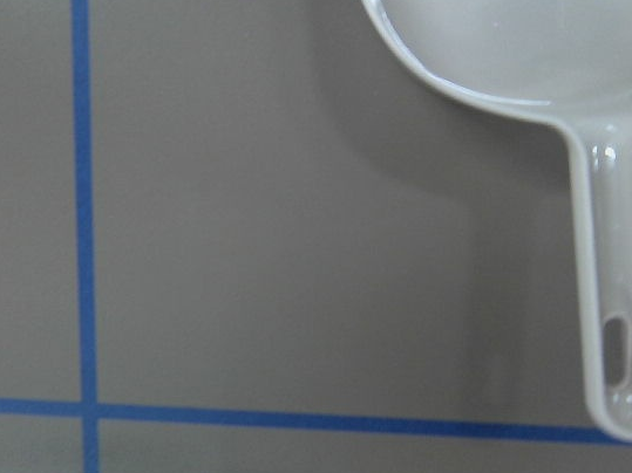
Taking depth into account, the point at <311, 416> and the point at <463, 75> are 21.7cm apart.
The point at <452, 43> sits 29.7cm from the camera.
In the real scene, the point at <557, 261> and the point at <341, 66> are separated by 16.5cm, point to point.
The depth of the point at <557, 261> is 31.1cm.
The distance from the camera to the point at <463, 75> is 29.9cm.
